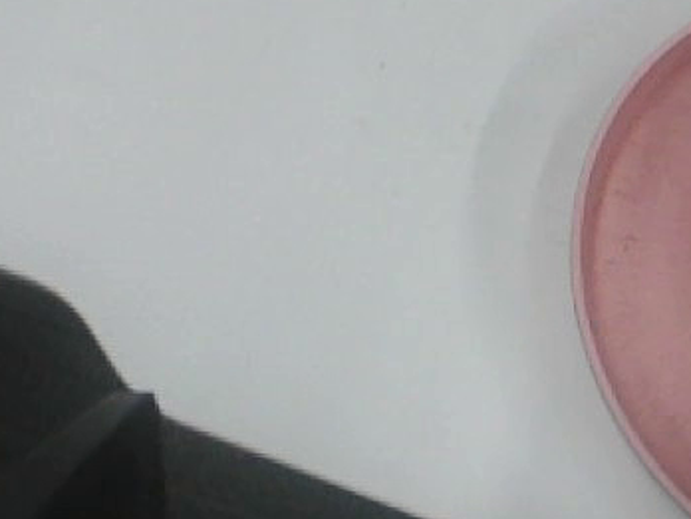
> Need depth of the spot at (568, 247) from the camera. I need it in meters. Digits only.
0.334
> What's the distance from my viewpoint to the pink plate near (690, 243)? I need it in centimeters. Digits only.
32.5
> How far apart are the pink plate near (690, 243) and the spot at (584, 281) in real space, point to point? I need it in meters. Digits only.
0.040
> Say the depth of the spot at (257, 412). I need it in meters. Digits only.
0.323
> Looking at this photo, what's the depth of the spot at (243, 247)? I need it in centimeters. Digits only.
33.8
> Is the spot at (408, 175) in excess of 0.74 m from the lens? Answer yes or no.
No
